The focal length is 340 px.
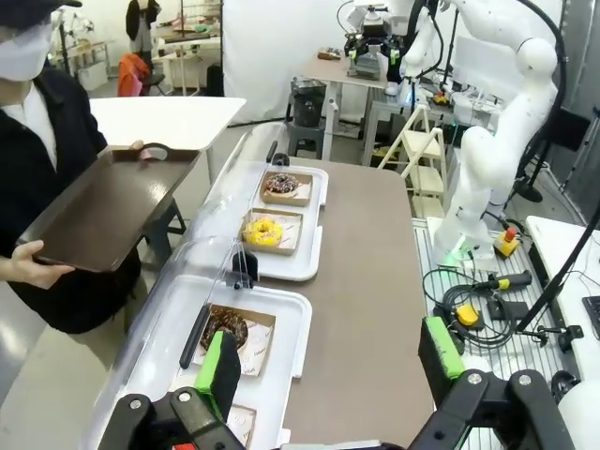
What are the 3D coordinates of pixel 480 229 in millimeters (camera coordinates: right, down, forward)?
(579, -1, 983)

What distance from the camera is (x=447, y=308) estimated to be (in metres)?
0.844

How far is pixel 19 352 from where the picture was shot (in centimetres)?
133.2

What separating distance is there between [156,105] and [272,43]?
1.825m

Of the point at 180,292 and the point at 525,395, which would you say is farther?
the point at 180,292

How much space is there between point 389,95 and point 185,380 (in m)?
2.198

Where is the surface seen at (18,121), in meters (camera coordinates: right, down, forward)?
(-0.512, -0.197, 0.442)

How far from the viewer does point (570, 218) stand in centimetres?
247.4

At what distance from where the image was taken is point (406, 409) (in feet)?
1.721

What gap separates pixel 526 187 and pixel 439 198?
58.58 inches

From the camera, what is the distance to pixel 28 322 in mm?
1493

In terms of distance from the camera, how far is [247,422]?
48.6 centimetres

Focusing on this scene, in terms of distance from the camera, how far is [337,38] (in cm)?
280.3

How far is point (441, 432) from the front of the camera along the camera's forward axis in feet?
0.226

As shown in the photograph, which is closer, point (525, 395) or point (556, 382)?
point (525, 395)

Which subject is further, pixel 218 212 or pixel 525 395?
pixel 218 212

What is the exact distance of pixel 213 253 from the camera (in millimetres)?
532

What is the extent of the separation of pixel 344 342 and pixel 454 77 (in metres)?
2.781

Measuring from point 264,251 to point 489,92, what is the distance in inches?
90.79

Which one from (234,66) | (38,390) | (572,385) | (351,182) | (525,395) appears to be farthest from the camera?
(234,66)

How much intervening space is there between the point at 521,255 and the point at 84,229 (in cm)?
129.5

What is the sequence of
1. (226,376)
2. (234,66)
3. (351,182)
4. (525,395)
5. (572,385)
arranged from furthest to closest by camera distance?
(234,66), (351,182), (572,385), (226,376), (525,395)

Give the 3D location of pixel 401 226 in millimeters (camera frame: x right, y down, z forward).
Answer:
(281, -9, 904)
